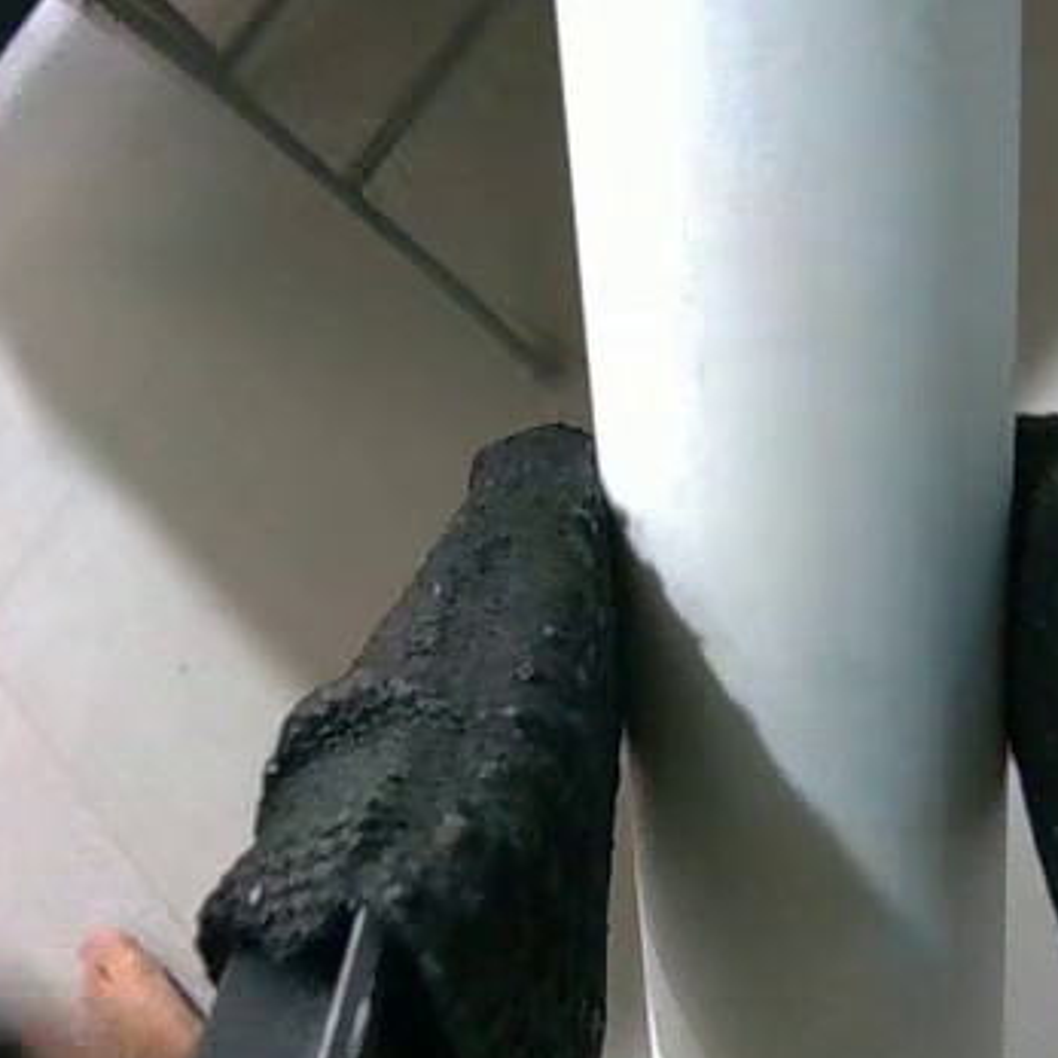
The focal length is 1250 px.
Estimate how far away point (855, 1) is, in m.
0.069
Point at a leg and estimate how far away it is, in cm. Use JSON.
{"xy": [782, 89], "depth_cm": 7.0}
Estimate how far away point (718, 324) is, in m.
0.074
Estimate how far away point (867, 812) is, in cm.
8.1
